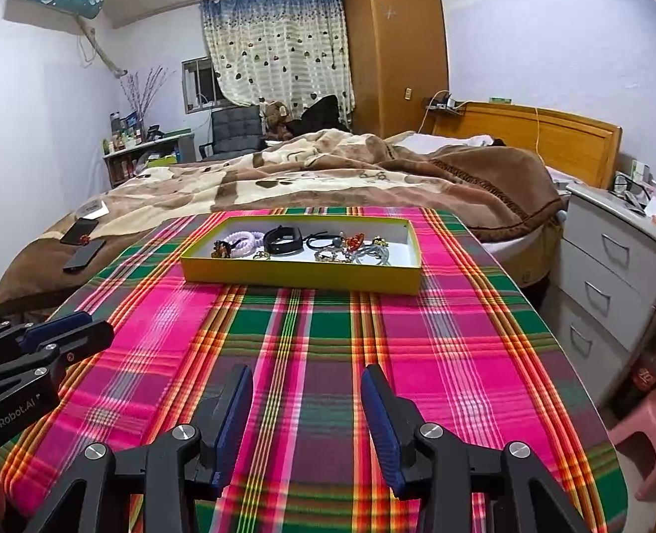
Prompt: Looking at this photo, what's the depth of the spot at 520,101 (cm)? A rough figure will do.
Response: 122 cm

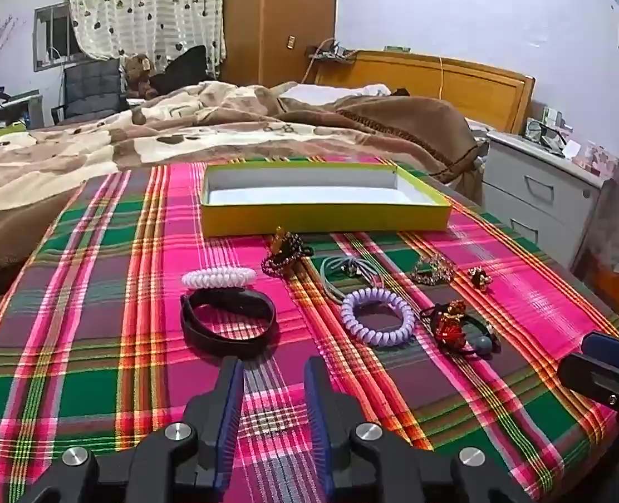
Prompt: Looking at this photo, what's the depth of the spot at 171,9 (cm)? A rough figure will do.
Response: 205 cm

